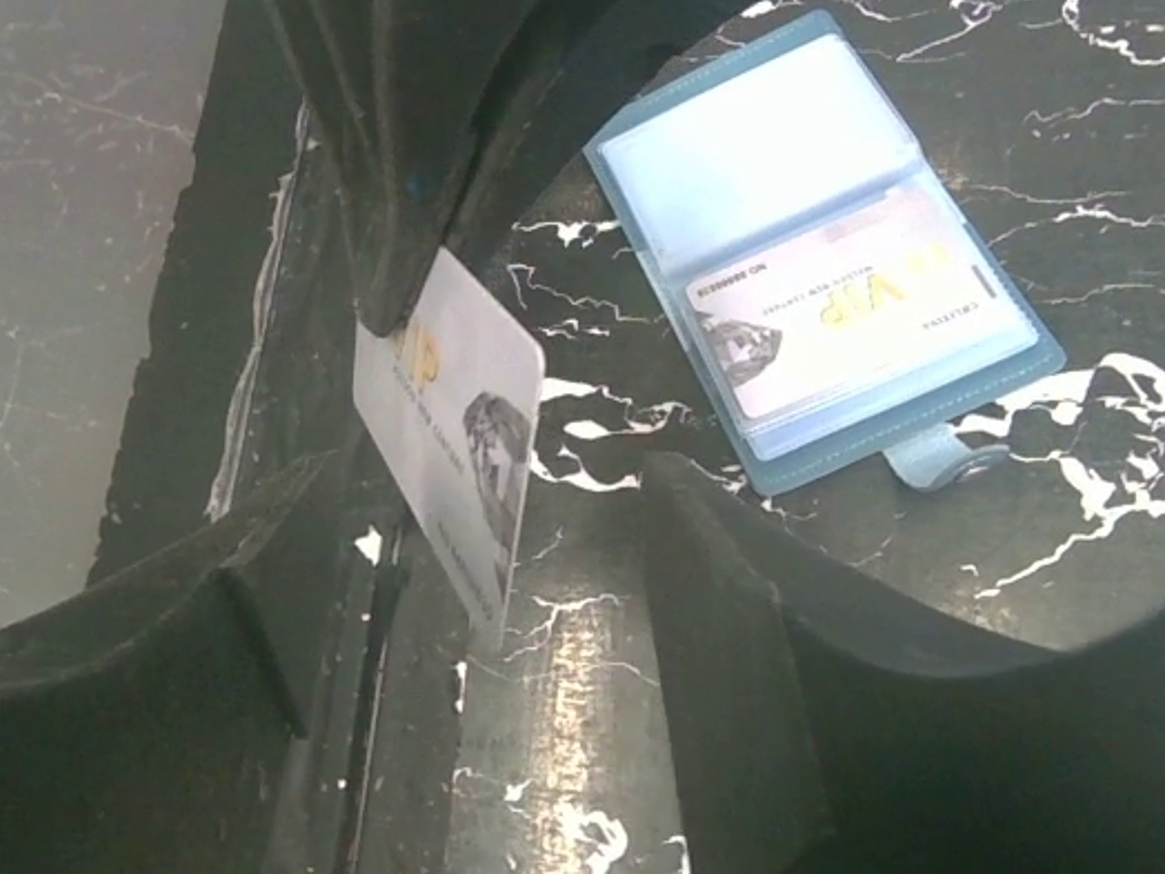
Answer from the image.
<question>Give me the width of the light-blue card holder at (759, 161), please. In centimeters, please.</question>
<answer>About 10 centimeters across.</answer>
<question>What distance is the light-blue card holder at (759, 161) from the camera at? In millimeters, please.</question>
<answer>It's about 345 millimeters away.</answer>
